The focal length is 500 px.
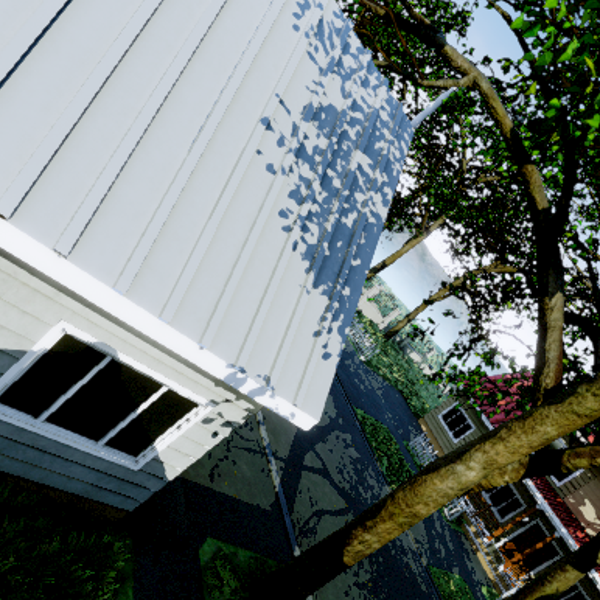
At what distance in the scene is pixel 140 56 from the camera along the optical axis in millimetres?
4465

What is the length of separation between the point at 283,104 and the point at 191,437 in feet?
13.3

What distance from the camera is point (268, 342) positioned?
17.4 feet

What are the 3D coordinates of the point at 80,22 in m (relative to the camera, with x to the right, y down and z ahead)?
(-1.72, -2.17, 4.10)

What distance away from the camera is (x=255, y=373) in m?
5.14

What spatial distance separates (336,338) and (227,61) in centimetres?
324

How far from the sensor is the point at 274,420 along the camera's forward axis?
13.4 metres

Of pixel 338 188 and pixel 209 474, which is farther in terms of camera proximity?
pixel 209 474

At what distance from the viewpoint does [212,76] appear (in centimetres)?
501

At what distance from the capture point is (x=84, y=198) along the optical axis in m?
4.00

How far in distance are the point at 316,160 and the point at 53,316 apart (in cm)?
337

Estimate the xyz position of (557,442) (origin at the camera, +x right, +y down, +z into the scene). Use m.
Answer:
(11.83, 6.55, 22.08)

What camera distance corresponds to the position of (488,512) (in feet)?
72.8

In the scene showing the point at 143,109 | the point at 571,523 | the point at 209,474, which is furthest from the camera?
the point at 571,523

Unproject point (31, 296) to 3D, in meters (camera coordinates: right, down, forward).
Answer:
(-2.36, -0.02, 4.49)

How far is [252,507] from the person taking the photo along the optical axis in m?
9.68

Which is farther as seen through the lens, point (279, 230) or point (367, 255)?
point (367, 255)

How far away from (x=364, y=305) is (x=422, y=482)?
103ft

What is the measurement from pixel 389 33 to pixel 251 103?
49.3ft

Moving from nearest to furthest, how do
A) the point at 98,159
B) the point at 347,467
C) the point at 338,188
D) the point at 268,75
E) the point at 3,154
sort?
1. the point at 3,154
2. the point at 98,159
3. the point at 268,75
4. the point at 338,188
5. the point at 347,467

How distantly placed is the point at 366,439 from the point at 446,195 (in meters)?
10.1

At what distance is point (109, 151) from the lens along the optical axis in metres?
4.19

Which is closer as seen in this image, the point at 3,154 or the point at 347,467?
the point at 3,154
